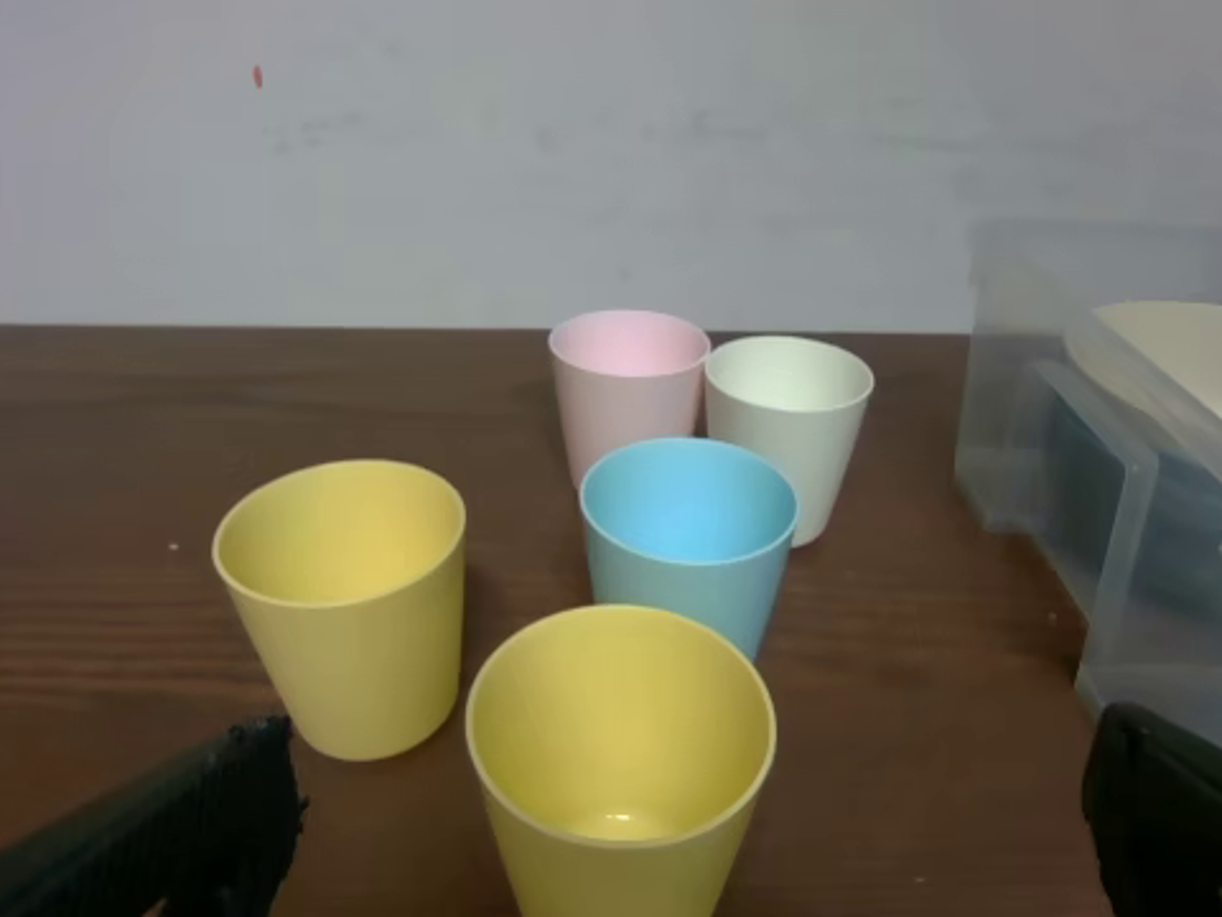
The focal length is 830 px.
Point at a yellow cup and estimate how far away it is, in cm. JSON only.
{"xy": [339, 556], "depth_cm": 29.4}
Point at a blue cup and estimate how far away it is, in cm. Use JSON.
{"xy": [688, 505], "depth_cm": 32.2}
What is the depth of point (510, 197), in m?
0.546
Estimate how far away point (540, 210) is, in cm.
55.3
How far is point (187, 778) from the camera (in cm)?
7.6
